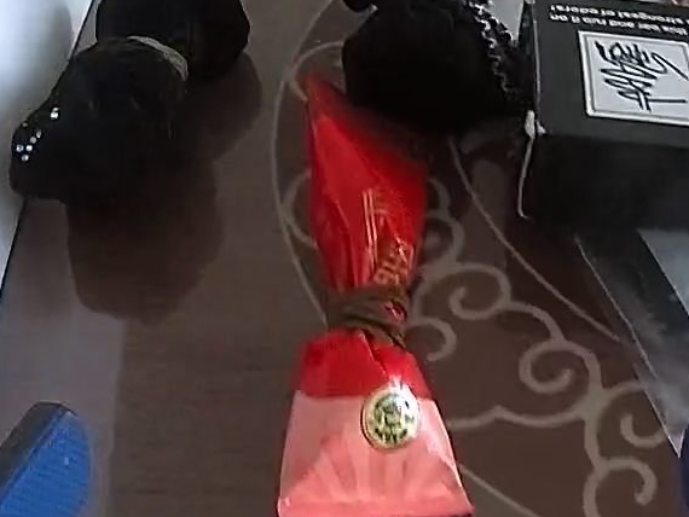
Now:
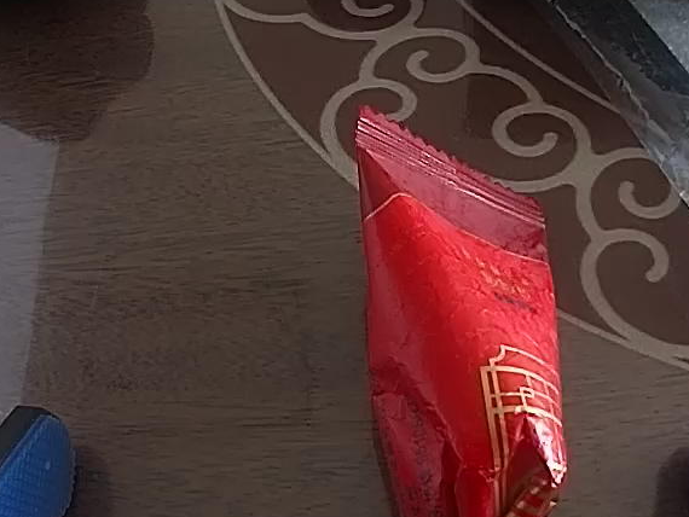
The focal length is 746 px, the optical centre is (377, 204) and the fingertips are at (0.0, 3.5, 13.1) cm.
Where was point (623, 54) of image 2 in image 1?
[632, 295]
